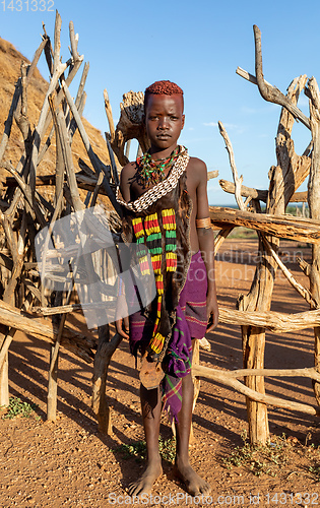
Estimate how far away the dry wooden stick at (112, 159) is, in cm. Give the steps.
Opposite edges: (107, 134), (116, 185)
Physical size ≈ 34.9 cm
Size in pixels = √((116 − 107)² + (185 − 134)²) = 52 px
Focal length ≈ 400 px
Distance = focal length × physical size ÷ size in pixels = 400 × 34.9 ÷ 52 = 268.5 cm
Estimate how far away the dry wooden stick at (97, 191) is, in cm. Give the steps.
Opposite edges: (102, 171), (91, 207)
Physical size ≈ 24.0 cm
Size in pixels = √((102 − 91)² + (207 − 171)²) = 38 px
Distance = focal length × physical size ÷ size in pixels = 400 × 24.0 ÷ 38 = 252.6 cm
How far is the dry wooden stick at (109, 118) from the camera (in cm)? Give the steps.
Opposite edges: (104, 89), (113, 139)
Physical size ≈ 34.9 cm
Size in pixels = √((113 − 104)² + (139 − 89)²) = 51 px
Distance = focal length × physical size ÷ size in pixels = 400 × 34.9 ÷ 51 = 273.7 cm
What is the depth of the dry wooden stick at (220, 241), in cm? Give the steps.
Opposite edges: (233, 227), (215, 255)
Physical size ≈ 21.7 cm
Size in pixels = √((233 − 215)² + (255 − 227)²) = 33 px
Distance = focal length × physical size ÷ size in pixels = 400 × 21.7 ÷ 33 = 263.0 cm
